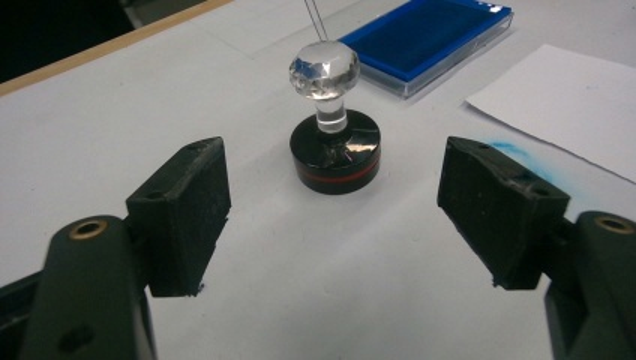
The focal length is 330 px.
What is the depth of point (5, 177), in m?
0.24
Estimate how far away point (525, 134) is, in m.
0.20
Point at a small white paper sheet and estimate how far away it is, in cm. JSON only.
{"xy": [564, 96], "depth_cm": 21.8}
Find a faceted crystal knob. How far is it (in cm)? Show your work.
Position in the image: (326, 63)
Edges: (290, 76), (347, 91)
Size in the image = √((347 − 290)² + (91 − 76)²) = 59 px
Real size ≈ 2.8 cm
Depth = focal length × real size ÷ size in the image = 330 × 2.8 ÷ 59 = 15.7 cm
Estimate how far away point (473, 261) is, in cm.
15.3
